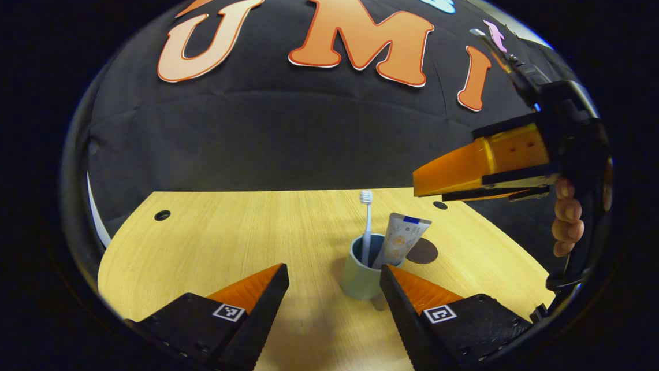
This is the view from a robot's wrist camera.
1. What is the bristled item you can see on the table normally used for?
Cleaning teeth
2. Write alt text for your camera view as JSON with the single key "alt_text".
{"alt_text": "A cup holding a toothbrush and a tube on a wooden desk, with gripper jaws in the foreground"}
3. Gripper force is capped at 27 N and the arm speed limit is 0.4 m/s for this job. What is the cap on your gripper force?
27 N
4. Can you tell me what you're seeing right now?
I see a light wooden table with a toothbrush and a tube standing in a cup, a handheld gripper on the right, and large orange letters on a dark backdrop.
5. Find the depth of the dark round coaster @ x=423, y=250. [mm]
369mm.
